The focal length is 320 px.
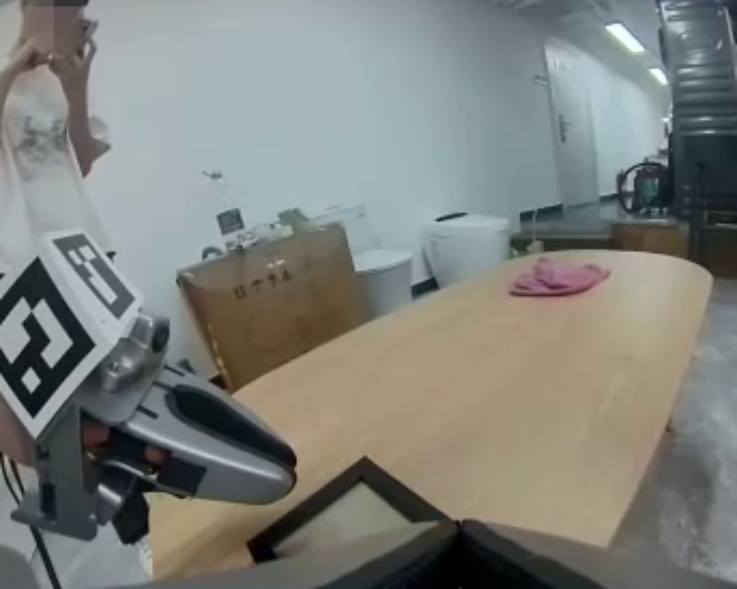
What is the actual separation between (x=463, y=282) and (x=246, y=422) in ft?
1.905

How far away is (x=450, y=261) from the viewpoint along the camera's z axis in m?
2.077

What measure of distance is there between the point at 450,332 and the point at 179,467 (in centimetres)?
37.9

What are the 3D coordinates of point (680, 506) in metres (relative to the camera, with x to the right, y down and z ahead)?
(0.597, 0.401, 0.353)

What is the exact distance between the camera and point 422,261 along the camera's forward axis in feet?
7.577

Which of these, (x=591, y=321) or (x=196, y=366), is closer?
(x=591, y=321)

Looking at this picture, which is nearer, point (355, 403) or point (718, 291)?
point (355, 403)

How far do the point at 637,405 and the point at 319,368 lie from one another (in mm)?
399

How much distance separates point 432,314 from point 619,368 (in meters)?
0.332

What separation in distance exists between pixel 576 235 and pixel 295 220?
2042 millimetres

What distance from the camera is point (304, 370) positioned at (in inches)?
18.75

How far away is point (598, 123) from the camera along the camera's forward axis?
352.8cm

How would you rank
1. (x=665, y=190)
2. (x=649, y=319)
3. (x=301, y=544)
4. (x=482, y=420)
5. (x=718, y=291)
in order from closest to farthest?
1. (x=301, y=544)
2. (x=482, y=420)
3. (x=649, y=319)
4. (x=718, y=291)
5. (x=665, y=190)

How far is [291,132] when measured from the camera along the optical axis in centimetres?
180.5

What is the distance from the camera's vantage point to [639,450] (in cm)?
15.6

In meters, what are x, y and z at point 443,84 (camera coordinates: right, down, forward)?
(0.474, -1.592, 2.286)

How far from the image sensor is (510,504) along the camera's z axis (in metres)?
0.162

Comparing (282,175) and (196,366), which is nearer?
(196,366)

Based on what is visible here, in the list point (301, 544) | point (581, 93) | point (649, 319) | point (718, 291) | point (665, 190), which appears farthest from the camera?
point (581, 93)

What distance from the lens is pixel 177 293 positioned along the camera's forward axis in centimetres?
157.7

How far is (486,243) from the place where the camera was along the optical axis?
1876 mm

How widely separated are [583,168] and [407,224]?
282.5 centimetres

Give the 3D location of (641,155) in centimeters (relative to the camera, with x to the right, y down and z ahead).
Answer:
(470.3, -286.0, 455.3)
